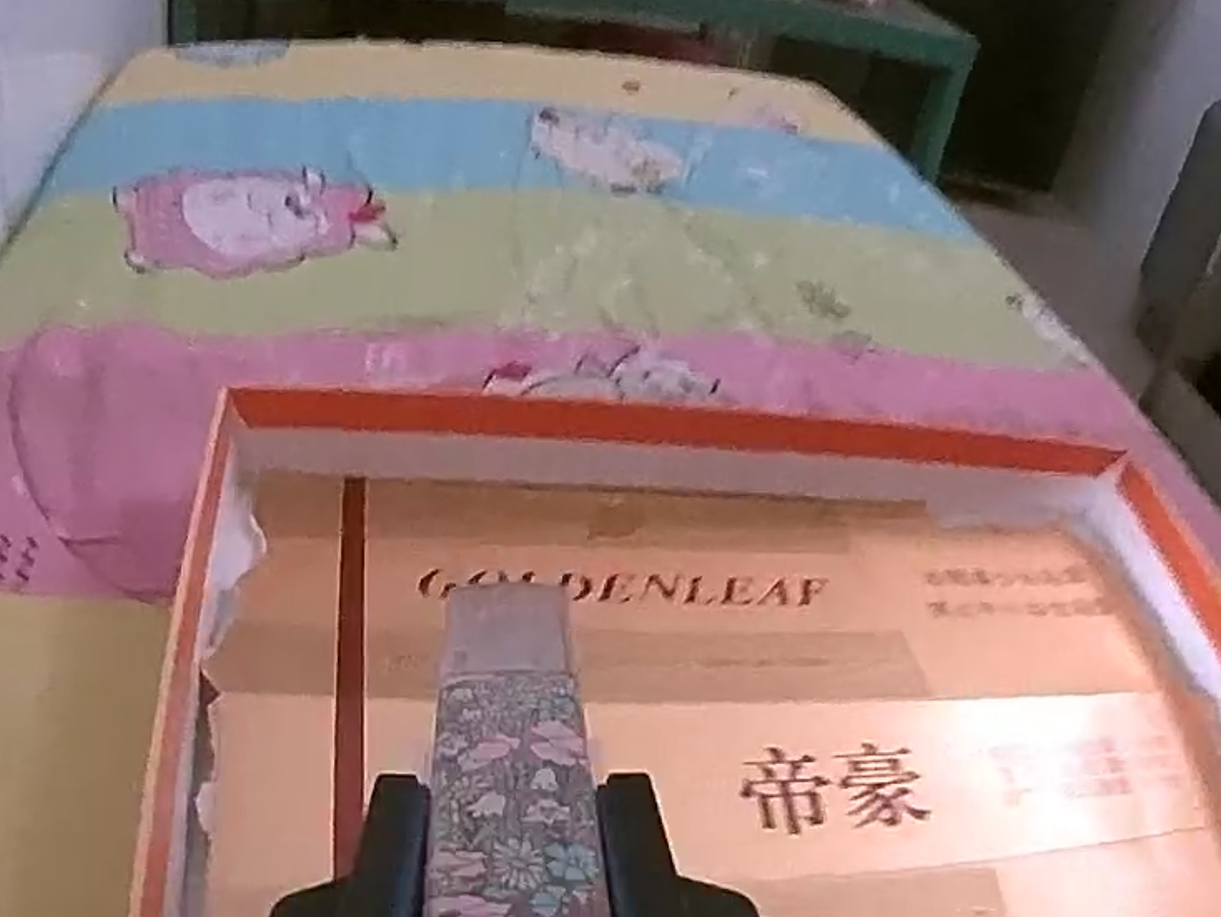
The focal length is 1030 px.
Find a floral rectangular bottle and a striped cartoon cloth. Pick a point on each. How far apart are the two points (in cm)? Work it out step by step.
Floral rectangular bottle: pixel (509, 811), depth ≈ 10.8 cm
Striped cartoon cloth: pixel (531, 245), depth ≈ 42.0 cm
Gap in the image plane ≈ 15.4 cm
Depth gap = 42.0 - 10.8 = 31.2 cm
Total distance = √(gap in the image plane² + depth gap²) = √(15.4² + 31.2²) = 34.8 cm
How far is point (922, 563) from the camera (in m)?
0.299
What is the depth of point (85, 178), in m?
0.435
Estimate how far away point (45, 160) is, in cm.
45.7
